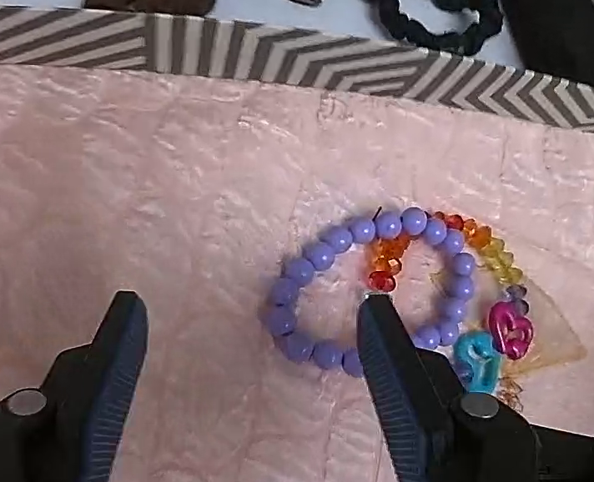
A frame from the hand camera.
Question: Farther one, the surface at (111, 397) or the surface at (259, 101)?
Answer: surface at (259, 101)

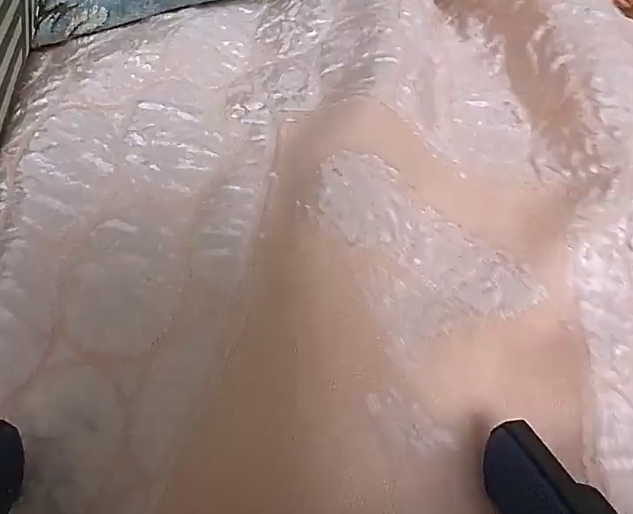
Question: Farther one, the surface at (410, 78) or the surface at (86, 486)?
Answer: surface at (410, 78)

